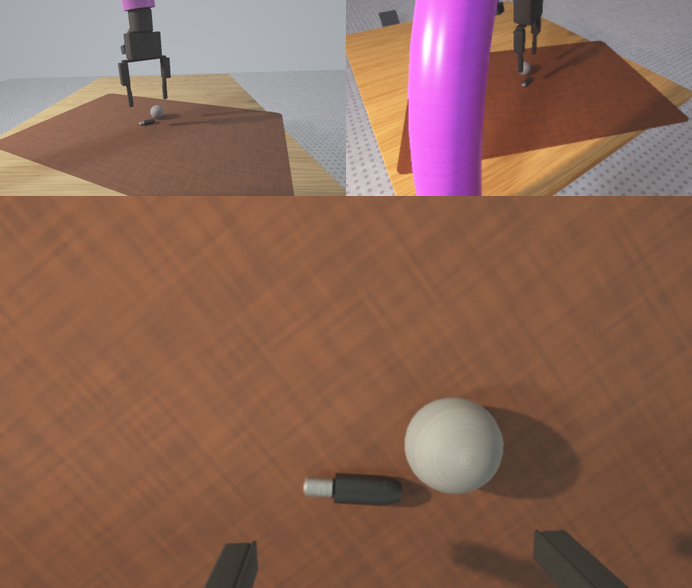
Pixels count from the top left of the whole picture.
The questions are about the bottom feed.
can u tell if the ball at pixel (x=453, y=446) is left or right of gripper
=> Right.
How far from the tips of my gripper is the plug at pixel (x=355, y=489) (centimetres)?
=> 5.0 cm.
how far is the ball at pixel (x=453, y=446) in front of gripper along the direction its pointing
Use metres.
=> 0.024 m.
